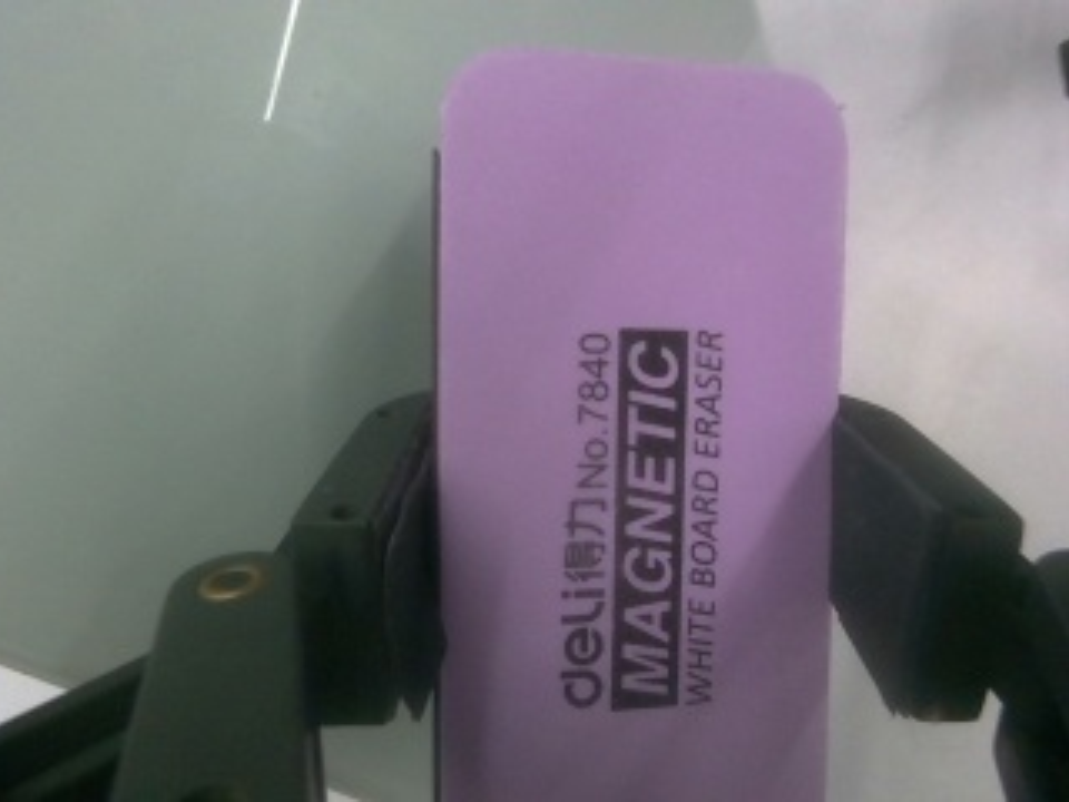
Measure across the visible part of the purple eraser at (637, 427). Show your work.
Real size ≈ 4.3 cm
Endpoints: (439, 427), (826, 427)
Size in pixels = 826 - 439 = 387 px
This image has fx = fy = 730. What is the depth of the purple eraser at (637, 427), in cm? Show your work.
Depth = focal length · real size / size in pixels = 730 · 4.3 / 387 = 8.1 cm
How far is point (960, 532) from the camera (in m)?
0.065
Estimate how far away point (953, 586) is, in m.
0.067
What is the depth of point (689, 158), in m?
0.080
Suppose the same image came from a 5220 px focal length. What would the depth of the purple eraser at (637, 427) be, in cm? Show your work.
Depth = focal length · real size / size in pixels = 5220 · 4.3 / 387 = 58.0 cm
